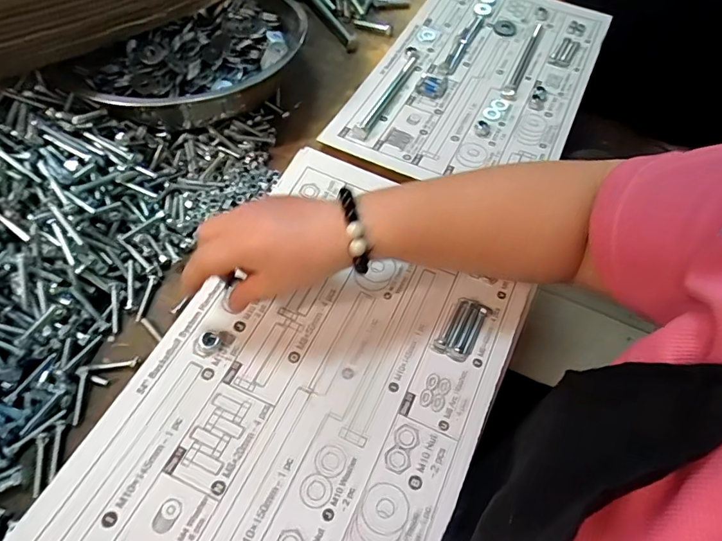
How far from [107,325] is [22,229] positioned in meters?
0.095

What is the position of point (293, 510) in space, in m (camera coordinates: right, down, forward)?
(-0.043, 0.154, 0.304)

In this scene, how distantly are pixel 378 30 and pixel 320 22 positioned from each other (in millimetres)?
77

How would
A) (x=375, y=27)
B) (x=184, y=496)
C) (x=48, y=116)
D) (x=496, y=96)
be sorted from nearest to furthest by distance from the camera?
(x=184, y=496) < (x=48, y=116) < (x=496, y=96) < (x=375, y=27)

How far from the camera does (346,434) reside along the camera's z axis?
32.9 cm

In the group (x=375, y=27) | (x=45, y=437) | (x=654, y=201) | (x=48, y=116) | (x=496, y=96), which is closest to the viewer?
(x=654, y=201)

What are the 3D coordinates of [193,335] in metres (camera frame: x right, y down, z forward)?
(-0.126, 0.049, 0.363)

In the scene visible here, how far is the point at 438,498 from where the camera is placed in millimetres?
308

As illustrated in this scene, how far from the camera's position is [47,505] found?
0.997 ft

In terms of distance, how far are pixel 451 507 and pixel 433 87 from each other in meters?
0.444

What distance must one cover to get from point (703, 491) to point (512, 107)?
1.541 feet

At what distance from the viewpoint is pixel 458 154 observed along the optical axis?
0.495 m

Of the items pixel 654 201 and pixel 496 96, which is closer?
pixel 654 201

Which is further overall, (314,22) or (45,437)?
(314,22)

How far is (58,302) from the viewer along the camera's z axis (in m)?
0.382

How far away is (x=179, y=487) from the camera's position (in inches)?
12.20

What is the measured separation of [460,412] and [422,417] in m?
0.028

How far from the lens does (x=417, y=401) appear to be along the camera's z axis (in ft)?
1.116

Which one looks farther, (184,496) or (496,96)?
(496,96)

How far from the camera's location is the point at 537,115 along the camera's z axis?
53.4 cm

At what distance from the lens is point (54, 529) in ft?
0.970

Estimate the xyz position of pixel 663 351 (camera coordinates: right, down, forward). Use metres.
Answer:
(0.140, 0.038, 0.209)

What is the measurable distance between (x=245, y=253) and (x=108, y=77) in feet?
1.077
